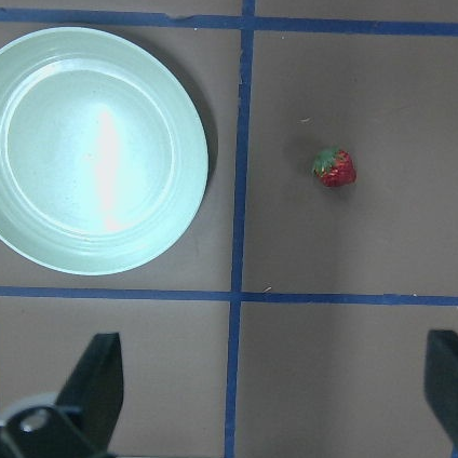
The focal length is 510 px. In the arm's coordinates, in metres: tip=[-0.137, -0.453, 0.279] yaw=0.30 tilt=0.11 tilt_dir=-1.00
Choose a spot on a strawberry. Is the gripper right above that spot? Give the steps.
Strawberry: pixel (334, 169)
Going straight down, the gripper lands at: (247, 163)
Error right in the image: about 0.069 m
Error up in the image: about 0.000 m
Image right, in the arm's axes = (cos(yaw), sin(yaw)) = (cos(0.30), sin(0.30)) = (0.955, 0.296)
Image up, in the arm's axes = (-sin(yaw), cos(yaw)) = (-0.296, 0.955)
Move = error right * image right + error up * image up = 0.069 * (0.955, 0.296) + 0.000 * (-0.296, 0.955) = (0.066, 0.020) m
New position = tip + move = (-0.137, -0.453) + (0.066, 0.020) = (-0.071, -0.433) m
Length of the move = sqrt(0.066^2 + 0.020^2) = 0.069 m
Lined up (within 0.02 m)? 0.069 >= 0.02, so no
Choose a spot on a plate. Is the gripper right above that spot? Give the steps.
Plate: pixel (82, 160)
Going straight down, the gripper lands at: (247, 163)
Error right in the image: about -0.137 m
Error up in the image: about 0.007 m
Image right, in the arm's axes = (cos(yaw), sin(yaw)) = (cos(0.30), sin(0.30)) = (0.955, 0.296)
Image up, in the arm's axes = (-sin(yaw), cos(yaw)) = (-0.296, 0.955)
Move = error right * image right + error up * image up = -0.137 * (0.955, 0.296) + 0.007 * (-0.296, 0.955) = (-0.133, -0.034) m
New position = tip + move = (-0.137, -0.453) + (-0.133, -0.034) = (-0.270, -0.487) m
Length of the move = sqrt((-0.133)^2 + (-0.034)^2) = 0.137 m
Lined up (within 0.02 m)? 0.137 >= 0.02, so no
